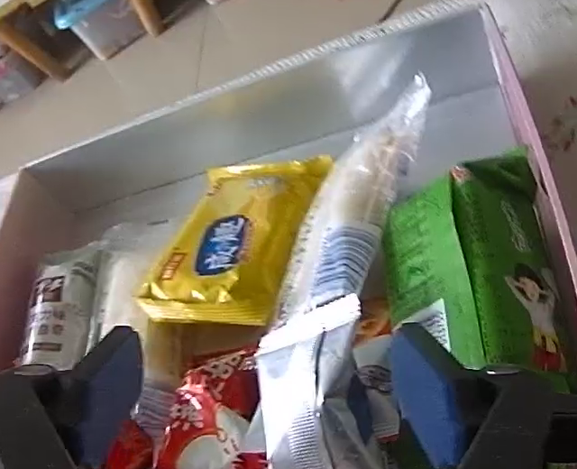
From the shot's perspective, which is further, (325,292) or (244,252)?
(244,252)

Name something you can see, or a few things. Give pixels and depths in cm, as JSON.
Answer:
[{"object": "green pack", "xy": [484, 268], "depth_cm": 18.6}, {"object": "yellow packet", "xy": [236, 241], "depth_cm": 26.5}, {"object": "red packet", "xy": [205, 439], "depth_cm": 21.4}, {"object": "silver-white wrapper", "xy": [313, 421], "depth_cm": 18.1}]

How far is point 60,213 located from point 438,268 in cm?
23.3

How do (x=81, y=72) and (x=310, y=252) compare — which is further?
(x=81, y=72)

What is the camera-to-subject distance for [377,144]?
0.843 ft

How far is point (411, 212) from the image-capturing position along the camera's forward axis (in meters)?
0.220

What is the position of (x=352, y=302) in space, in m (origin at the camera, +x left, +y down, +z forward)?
(-0.018, 0.020, 0.195)

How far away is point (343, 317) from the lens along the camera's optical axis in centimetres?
19.5

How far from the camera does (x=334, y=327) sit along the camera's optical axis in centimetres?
19.6

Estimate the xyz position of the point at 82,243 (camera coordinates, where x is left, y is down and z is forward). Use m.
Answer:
(0.110, 0.006, 0.348)

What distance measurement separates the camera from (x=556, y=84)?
10.85 inches

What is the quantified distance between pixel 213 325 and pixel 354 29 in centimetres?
74.1

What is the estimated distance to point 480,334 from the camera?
0.176 m

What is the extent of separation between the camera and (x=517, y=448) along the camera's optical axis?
7.5 centimetres

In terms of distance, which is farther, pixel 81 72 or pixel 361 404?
pixel 81 72

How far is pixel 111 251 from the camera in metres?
0.309

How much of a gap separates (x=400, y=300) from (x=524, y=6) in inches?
7.48

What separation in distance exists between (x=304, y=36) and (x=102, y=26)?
0.426 metres
